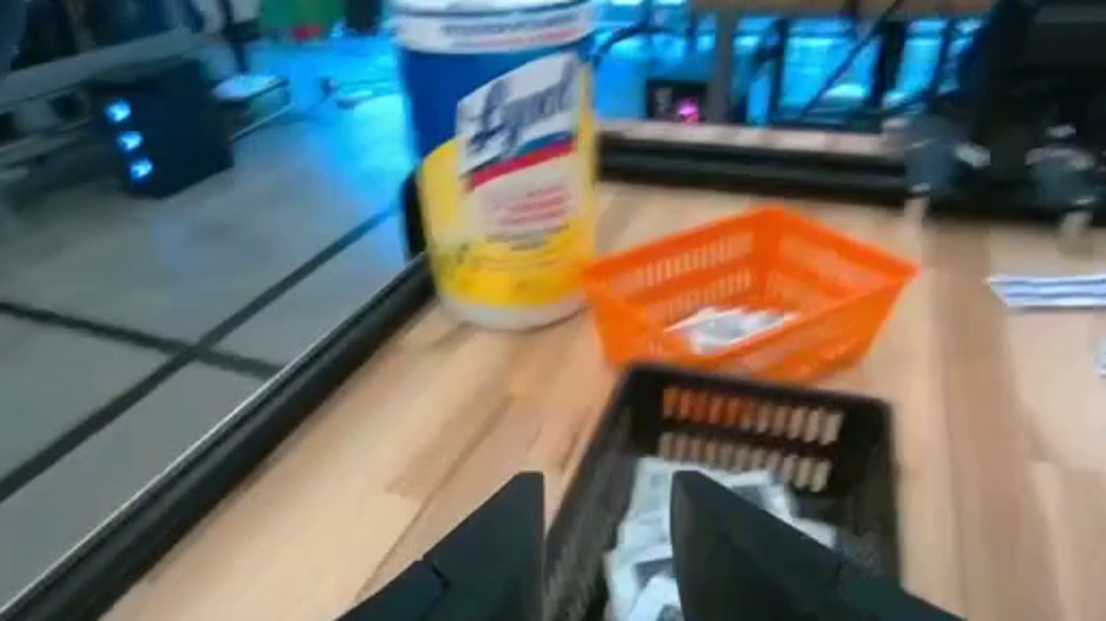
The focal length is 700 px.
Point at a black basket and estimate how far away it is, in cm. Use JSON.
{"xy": [722, 422], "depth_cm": 31.5}
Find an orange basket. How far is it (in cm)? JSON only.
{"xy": [761, 261], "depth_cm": 45.3}
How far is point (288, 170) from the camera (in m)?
3.339
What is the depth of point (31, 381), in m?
1.995
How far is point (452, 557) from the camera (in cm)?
7.5
